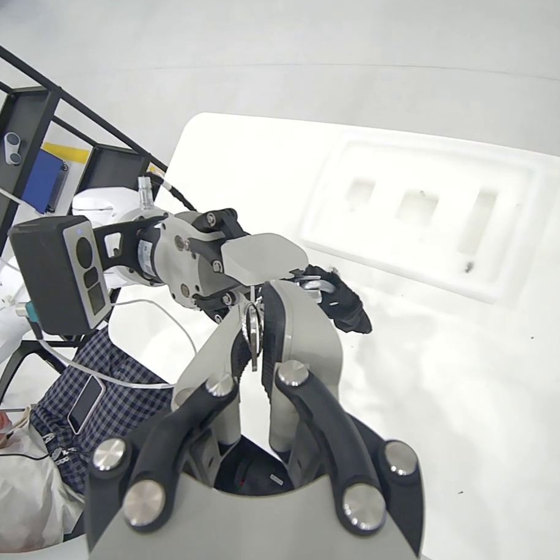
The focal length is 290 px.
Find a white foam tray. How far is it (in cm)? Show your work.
Pixel: (421, 206)
Opposite edges: (323, 169), (526, 233)
Span in the image = √((526 − 323)² + (233 − 169)²) = 213 px
True span ≈ 32.4 cm
Depth = focal length × true span ÷ span in the image = 290 × 32.4 ÷ 213 = 44.1 cm
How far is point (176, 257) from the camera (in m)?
0.229
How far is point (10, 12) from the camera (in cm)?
313.3
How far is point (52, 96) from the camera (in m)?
0.734
